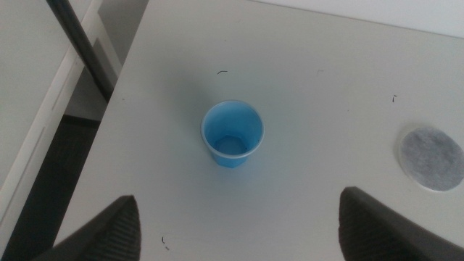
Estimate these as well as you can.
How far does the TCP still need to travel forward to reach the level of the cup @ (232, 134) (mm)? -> approximately 310mm
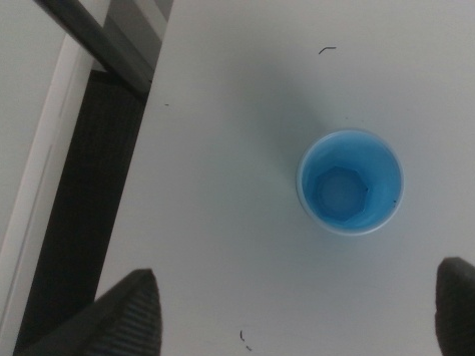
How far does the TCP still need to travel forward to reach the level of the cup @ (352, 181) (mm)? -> approximately 256mm
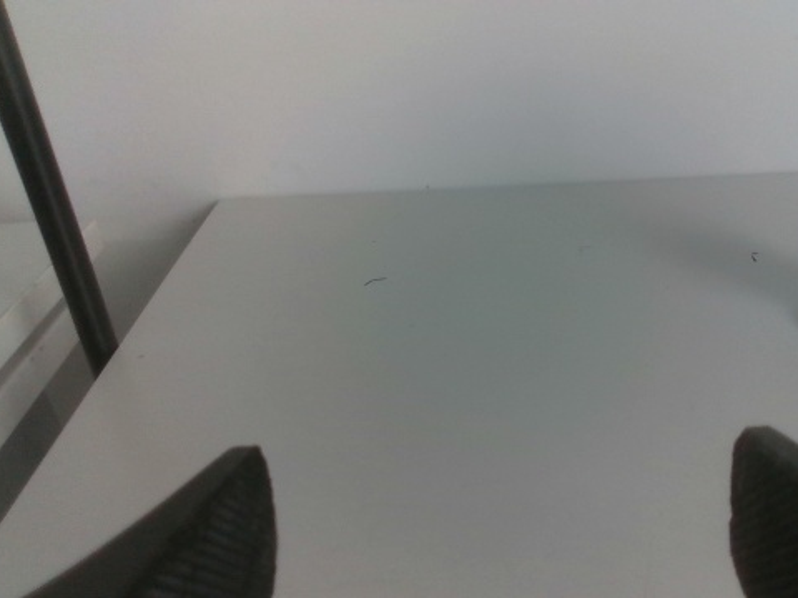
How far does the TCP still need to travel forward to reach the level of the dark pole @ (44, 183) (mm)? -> approximately 307mm
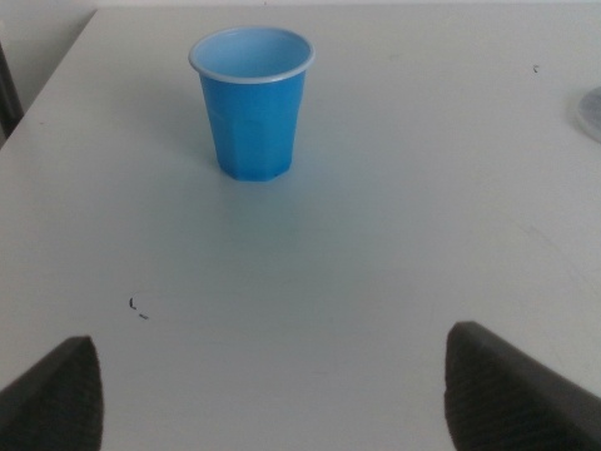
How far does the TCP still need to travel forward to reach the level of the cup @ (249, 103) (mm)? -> approximately 230mm
